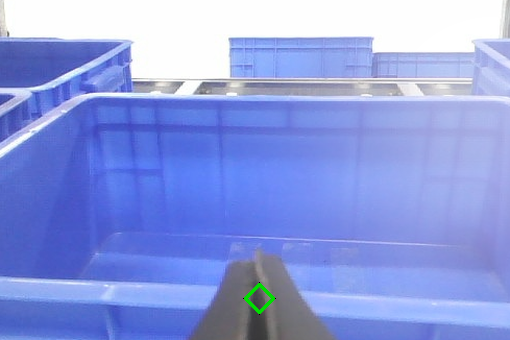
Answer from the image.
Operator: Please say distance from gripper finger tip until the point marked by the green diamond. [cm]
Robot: 2.3 cm.
